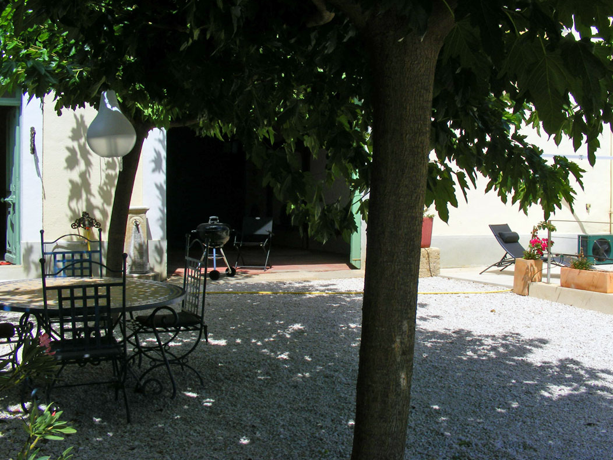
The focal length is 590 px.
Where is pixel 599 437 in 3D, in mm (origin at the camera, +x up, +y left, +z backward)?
(-1226, -1731, -3462)

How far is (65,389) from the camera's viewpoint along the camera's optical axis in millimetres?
4190

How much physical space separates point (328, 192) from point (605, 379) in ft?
28.3

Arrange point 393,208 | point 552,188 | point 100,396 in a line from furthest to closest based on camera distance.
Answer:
point 100,396, point 552,188, point 393,208

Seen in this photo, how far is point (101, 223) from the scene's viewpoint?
28.6 ft

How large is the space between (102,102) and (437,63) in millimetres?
2301

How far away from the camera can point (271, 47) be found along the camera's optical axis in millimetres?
3012

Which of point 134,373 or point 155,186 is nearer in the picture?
point 134,373

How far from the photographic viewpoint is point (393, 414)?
2.24 metres

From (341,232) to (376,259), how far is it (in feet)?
4.02

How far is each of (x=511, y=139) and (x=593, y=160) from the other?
90 cm

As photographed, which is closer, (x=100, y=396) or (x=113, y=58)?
(x=113, y=58)

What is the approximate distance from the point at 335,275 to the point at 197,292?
5.73m

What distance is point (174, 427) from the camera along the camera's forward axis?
354cm

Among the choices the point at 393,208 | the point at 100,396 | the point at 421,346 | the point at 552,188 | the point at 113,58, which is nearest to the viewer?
the point at 393,208

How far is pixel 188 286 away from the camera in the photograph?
5.95m

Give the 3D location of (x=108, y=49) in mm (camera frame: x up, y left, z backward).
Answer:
(847, 930, -2818)

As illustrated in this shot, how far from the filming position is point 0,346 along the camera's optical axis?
531 cm

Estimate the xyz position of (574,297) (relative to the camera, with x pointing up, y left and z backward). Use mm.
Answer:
(-853, -3416, -7467)

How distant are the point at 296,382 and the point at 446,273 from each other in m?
6.50

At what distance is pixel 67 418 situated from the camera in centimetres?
363

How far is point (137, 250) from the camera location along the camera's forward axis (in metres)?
8.54

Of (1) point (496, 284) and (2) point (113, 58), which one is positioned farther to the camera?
(1) point (496, 284)
